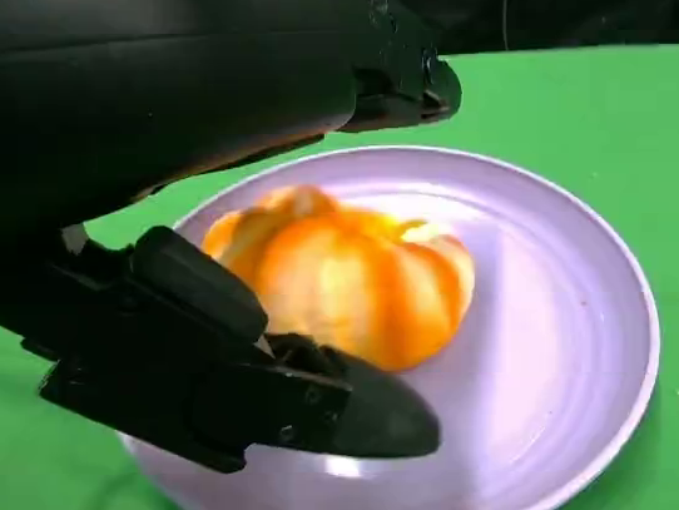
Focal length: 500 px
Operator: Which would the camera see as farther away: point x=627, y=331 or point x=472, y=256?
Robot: Point x=472, y=256
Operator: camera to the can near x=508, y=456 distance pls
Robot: Not in this picture
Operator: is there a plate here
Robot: Yes
